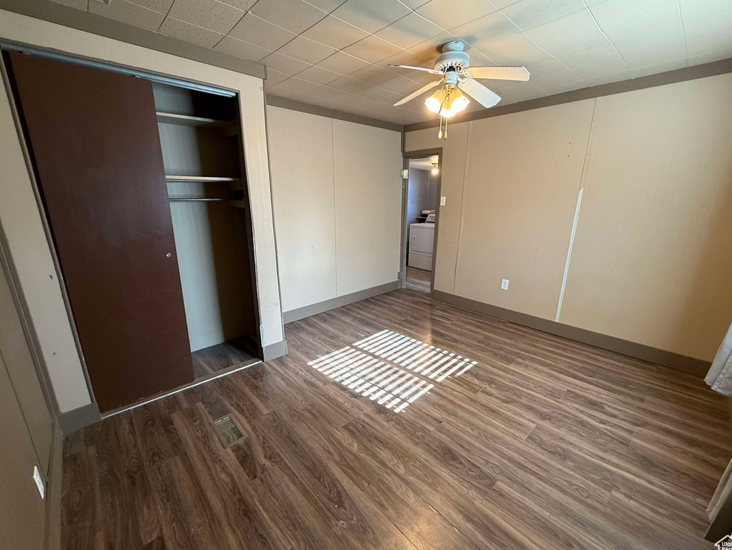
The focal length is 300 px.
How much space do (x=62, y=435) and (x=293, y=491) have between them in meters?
1.62

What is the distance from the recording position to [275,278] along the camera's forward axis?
9.20ft

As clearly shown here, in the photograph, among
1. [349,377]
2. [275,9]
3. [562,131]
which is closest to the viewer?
[275,9]

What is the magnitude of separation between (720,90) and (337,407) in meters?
3.79

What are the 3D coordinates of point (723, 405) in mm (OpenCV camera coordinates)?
(2726, 993, 2280)

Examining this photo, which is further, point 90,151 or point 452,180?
point 452,180

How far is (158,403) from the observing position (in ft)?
7.39

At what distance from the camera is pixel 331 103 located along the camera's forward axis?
11.3 ft

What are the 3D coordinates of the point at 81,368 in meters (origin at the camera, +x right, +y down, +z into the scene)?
(-1.90, 0.62, 1.97)

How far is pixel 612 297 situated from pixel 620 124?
162 cm

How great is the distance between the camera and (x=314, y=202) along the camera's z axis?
12.2 feet

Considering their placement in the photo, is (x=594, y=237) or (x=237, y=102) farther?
(x=594, y=237)

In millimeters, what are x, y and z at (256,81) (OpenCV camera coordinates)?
(-885, -1555, 2424)

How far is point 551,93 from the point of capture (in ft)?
10.0

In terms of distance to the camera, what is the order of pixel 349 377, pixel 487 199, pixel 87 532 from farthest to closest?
1. pixel 487 199
2. pixel 349 377
3. pixel 87 532

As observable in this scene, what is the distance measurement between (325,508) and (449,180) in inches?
151

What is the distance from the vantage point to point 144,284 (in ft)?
7.08

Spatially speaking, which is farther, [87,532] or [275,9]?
[275,9]

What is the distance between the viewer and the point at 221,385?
2.49 m

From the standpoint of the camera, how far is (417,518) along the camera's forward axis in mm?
1450

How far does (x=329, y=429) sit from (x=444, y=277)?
9.74 ft

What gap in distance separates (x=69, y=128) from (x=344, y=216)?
2736 mm

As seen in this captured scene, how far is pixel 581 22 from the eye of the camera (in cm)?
181
